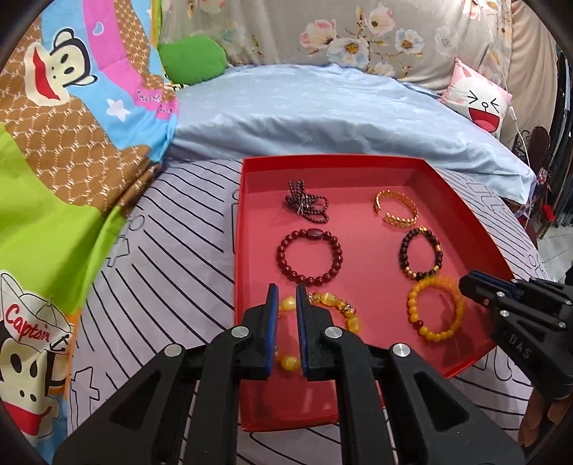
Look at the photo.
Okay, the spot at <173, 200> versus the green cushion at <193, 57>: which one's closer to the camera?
I'd say the spot at <173, 200>.
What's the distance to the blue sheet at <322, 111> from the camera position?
Maybe 39.3 cm.
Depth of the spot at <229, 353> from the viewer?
Around 6.3 cm.
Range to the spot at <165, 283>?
Its depth is about 17.9 cm.
